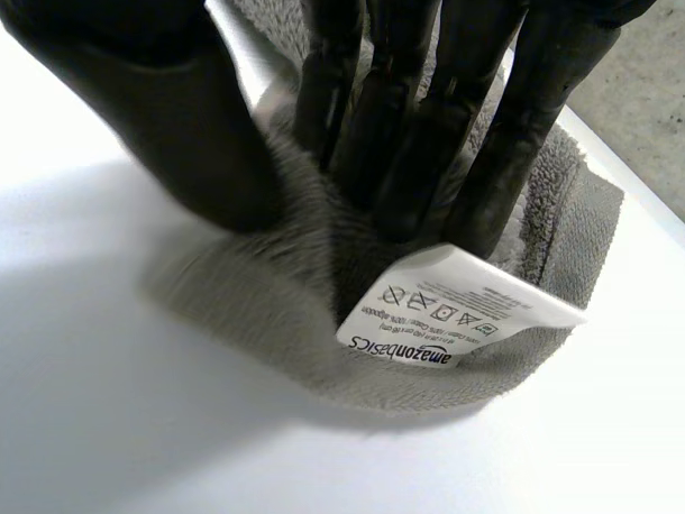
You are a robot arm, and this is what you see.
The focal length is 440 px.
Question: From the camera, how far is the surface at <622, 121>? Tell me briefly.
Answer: Measured from the camera, the surface at <622, 121> is 24.0 inches away.

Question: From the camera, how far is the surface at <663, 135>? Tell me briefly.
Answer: Measured from the camera, the surface at <663, 135> is 23.0 inches away.

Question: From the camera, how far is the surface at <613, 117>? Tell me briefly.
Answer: Measured from the camera, the surface at <613, 117> is 24.2 inches away.

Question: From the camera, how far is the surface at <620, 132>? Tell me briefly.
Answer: Measured from the camera, the surface at <620, 132> is 24.1 inches away.

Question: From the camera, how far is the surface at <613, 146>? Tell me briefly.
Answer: Measured from the camera, the surface at <613, 146> is 24.4 inches away.

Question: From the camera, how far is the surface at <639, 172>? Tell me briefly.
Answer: Measured from the camera, the surface at <639, 172> is 23.8 inches away.

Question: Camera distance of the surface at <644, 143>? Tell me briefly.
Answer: The depth of the surface at <644, 143> is 23.6 inches.

